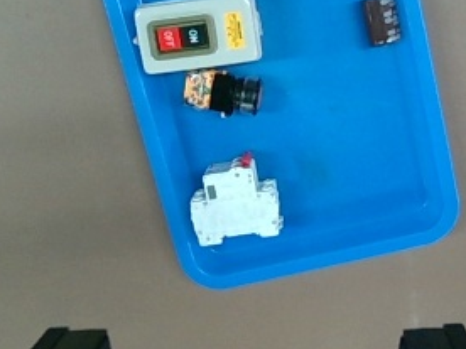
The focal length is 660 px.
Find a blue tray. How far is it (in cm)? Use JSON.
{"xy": [346, 132], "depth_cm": 61.3}
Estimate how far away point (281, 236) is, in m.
0.630
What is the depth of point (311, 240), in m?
0.622
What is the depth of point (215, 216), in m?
0.590
